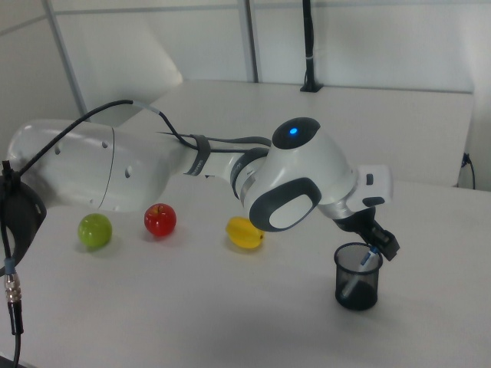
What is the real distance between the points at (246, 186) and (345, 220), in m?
0.18
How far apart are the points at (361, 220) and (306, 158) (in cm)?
18.7
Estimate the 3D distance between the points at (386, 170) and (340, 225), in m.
0.12
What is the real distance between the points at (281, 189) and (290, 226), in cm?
6.5
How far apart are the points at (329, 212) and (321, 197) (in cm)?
4.9
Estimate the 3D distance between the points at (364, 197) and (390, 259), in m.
0.21
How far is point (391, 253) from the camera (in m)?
0.81
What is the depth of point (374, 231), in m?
0.79
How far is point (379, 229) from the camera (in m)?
0.79
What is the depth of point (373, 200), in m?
0.72
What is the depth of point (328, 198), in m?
0.71
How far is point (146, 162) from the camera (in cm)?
57.9
